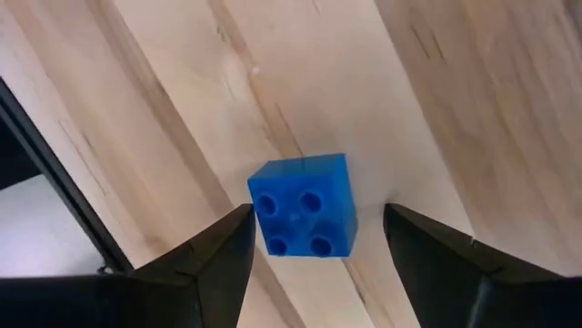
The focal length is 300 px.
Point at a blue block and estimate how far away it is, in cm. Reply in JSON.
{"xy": [300, 189], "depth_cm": 9.4}
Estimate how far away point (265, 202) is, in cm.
10.1
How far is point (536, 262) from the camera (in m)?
0.10
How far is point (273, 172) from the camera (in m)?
0.10
